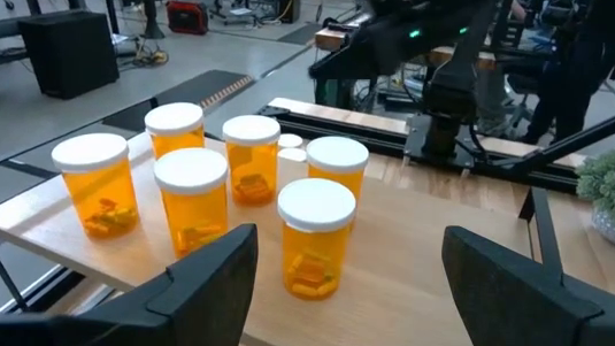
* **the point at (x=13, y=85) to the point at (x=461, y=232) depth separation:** 304.9 cm
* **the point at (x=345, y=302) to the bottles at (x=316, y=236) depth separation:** 3.2 cm
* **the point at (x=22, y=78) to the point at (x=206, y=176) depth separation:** 304.5 cm
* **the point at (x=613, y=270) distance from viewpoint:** 47.0 cm
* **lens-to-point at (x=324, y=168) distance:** 25.8 cm
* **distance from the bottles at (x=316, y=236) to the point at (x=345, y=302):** 6.1 cm
